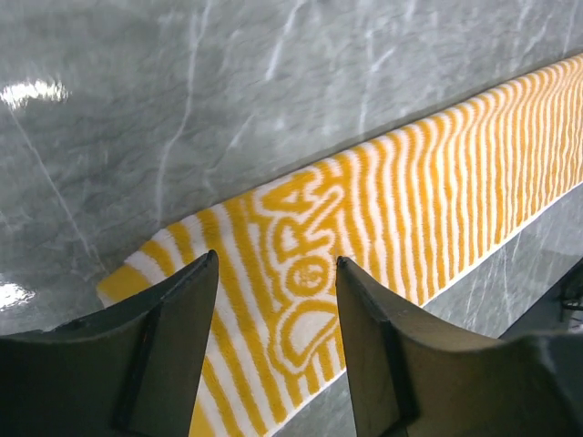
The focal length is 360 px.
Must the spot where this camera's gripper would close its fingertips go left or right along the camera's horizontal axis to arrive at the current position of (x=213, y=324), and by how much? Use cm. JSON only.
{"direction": "left", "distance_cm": 3.9}

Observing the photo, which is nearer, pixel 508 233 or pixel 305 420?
pixel 305 420

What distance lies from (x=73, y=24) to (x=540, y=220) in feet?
1.72

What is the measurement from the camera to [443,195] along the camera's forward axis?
30.8 cm

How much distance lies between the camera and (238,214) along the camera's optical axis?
202 mm

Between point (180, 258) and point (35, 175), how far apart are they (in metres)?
0.07

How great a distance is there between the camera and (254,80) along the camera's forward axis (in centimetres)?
20.0

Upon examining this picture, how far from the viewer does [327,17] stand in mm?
217

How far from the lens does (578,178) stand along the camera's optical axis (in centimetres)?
46.7

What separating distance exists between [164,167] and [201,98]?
4.1cm

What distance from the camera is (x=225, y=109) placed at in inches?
7.66

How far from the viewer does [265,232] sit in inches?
8.47

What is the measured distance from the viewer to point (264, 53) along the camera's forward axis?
0.20 meters

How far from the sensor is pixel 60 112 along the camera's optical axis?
15.4 centimetres

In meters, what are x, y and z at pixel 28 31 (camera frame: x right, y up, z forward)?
(-0.106, 0.076, 0.142)

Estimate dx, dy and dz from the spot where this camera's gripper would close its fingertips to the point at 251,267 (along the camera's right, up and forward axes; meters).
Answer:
(-0.017, -0.010, 0.066)

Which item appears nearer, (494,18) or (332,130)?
(332,130)

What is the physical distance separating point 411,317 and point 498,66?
1.116ft

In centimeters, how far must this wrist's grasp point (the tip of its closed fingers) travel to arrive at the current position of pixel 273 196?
7.1

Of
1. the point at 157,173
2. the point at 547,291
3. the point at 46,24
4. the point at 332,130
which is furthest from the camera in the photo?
the point at 547,291

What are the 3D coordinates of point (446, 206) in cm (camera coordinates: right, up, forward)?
(13.8, 1.3, 31.4)

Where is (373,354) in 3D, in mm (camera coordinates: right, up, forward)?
(20, -32, 84)

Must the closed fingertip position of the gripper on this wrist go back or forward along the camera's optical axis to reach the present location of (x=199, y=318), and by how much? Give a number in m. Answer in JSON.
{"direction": "back", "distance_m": 0.026}

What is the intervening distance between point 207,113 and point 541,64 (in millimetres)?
376

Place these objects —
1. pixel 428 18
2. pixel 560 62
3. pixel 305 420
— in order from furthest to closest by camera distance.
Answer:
1. pixel 560 62
2. pixel 305 420
3. pixel 428 18

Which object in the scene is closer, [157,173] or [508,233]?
[157,173]

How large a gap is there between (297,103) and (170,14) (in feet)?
0.27
